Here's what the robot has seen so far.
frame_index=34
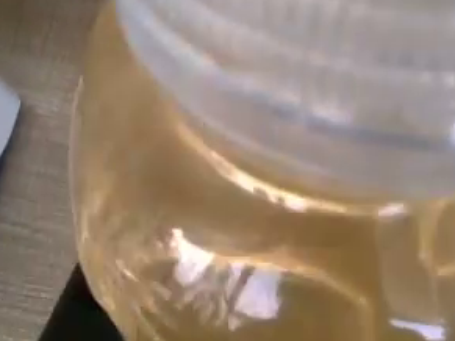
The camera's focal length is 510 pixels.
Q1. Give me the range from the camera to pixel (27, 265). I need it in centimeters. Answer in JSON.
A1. {"answer_cm": 16.6}

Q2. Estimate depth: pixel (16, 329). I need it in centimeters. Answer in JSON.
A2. {"answer_cm": 16.1}

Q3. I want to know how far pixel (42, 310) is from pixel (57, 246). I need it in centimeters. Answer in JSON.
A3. {"answer_cm": 2.1}

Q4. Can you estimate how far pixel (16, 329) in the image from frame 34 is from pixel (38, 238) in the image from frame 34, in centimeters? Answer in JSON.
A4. {"answer_cm": 2.9}

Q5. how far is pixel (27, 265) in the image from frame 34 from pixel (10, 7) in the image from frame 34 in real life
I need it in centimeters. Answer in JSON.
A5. {"answer_cm": 9.4}

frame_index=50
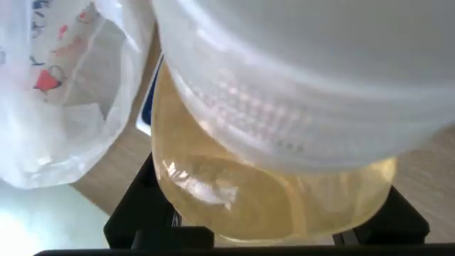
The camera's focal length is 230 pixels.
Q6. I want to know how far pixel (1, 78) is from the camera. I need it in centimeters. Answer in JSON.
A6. {"answer_cm": 30.5}

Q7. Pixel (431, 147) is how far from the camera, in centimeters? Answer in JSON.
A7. {"answer_cm": 21.4}

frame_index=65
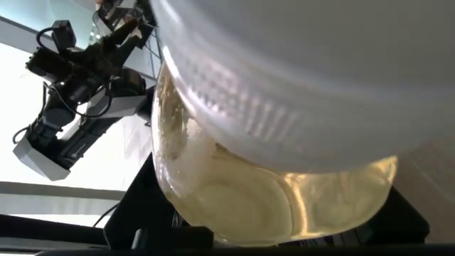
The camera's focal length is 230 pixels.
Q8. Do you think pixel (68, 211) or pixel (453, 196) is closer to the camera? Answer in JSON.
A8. {"answer": "pixel (453, 196)"}

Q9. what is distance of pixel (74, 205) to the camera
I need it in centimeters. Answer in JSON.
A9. {"answer_cm": 170.4}

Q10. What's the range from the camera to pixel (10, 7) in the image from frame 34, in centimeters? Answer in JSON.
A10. {"answer_cm": 18.6}

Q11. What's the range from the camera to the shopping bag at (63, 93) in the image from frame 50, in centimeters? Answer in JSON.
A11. {"answer_cm": 33.7}

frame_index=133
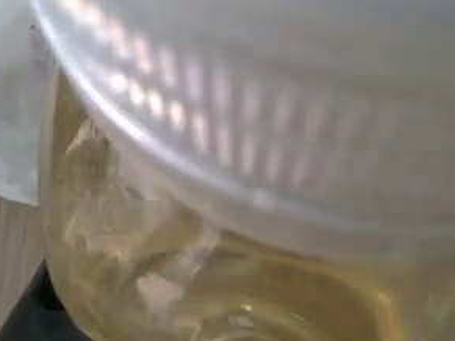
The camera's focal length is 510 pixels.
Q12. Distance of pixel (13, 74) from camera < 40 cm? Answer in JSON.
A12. {"answer": true}

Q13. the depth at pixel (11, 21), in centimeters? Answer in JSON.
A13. {"answer_cm": 33.2}

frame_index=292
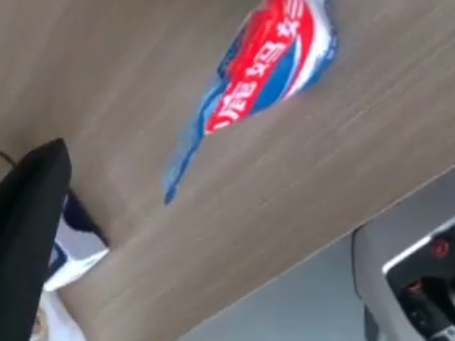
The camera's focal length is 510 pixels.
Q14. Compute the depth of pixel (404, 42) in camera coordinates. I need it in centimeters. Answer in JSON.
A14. {"answer_cm": 36.9}

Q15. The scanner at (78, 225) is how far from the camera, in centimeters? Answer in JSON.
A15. {"answer_cm": 62.9}

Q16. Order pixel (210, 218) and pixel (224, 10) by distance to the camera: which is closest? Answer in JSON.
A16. {"answer": "pixel (224, 10)"}

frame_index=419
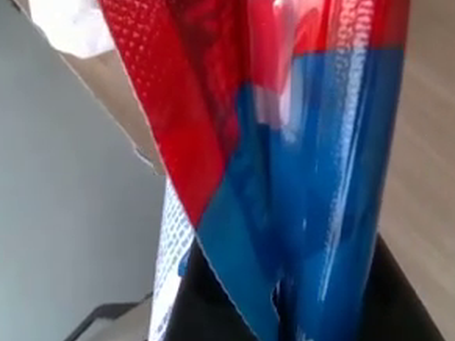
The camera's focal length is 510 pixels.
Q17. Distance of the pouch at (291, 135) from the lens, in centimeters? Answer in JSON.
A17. {"answer_cm": 6.8}

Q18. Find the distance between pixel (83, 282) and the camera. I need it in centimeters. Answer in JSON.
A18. {"answer_cm": 127.3}

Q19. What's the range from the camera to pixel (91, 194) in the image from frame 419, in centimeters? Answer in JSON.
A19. {"answer_cm": 138.3}

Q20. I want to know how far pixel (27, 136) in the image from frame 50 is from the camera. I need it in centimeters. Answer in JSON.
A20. {"answer_cm": 31.0}

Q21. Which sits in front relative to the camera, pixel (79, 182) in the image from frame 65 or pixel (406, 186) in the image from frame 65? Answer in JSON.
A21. {"answer": "pixel (406, 186) in the image from frame 65"}

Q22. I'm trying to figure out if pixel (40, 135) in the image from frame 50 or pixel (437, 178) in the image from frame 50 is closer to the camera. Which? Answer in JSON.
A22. {"answer": "pixel (437, 178) in the image from frame 50"}

